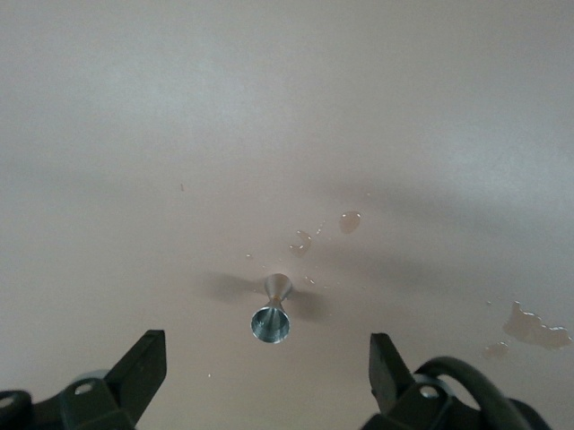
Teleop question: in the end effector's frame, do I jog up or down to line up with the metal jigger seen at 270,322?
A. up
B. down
B. down
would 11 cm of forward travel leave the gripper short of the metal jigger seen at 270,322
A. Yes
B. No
A. Yes
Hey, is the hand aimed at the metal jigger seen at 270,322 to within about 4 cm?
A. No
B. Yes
A. No
